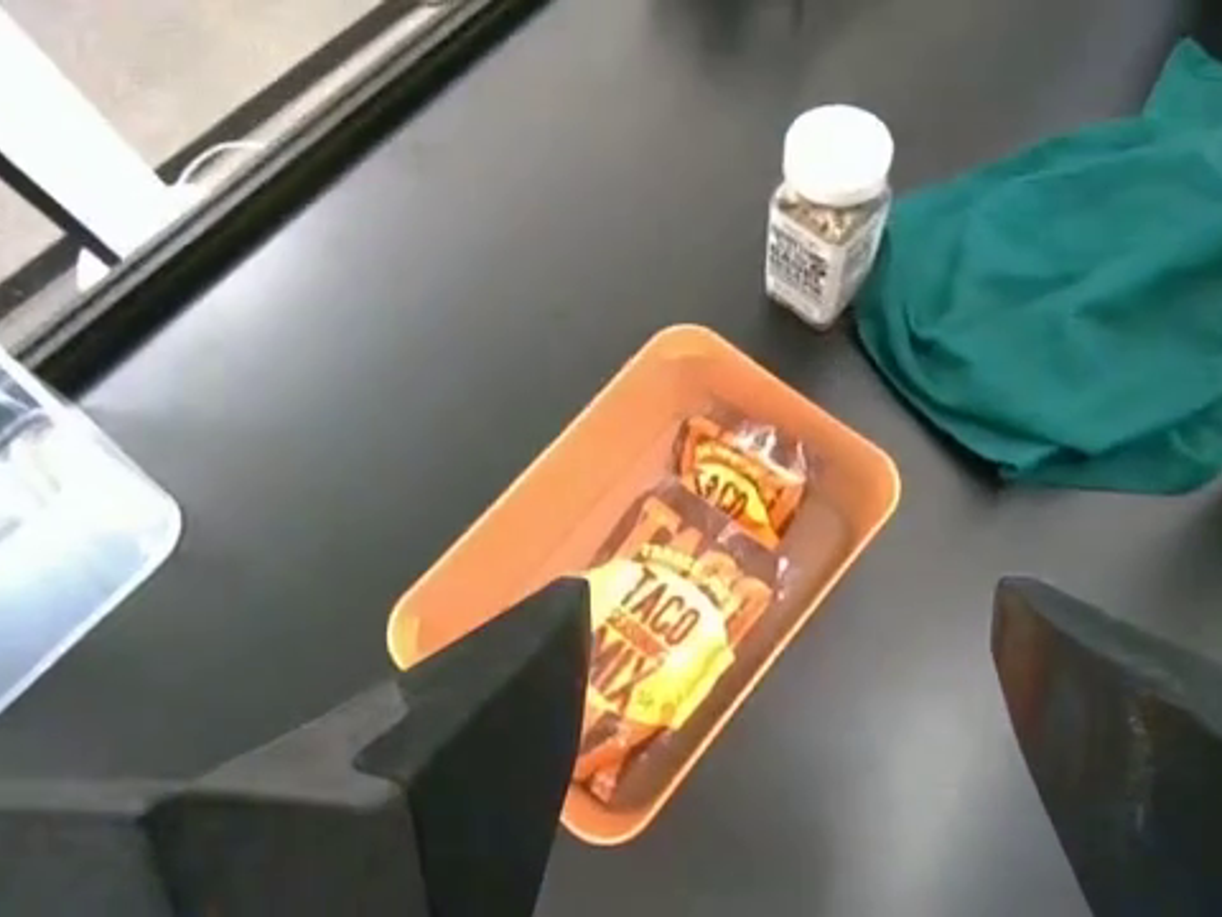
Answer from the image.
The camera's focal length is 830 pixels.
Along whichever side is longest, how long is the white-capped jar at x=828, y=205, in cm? My estimate is 10.7 cm.
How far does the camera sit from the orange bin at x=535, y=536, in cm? About 36.2 cm from the camera.
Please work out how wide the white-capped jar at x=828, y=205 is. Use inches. 2.0 in wide.
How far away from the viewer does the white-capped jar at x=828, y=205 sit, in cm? Somewhere near 35.3 cm.
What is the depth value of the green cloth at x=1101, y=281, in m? Approximately 0.394 m.
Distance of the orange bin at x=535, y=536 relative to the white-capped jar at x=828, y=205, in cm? Roughly 19.1 cm in a straight line.
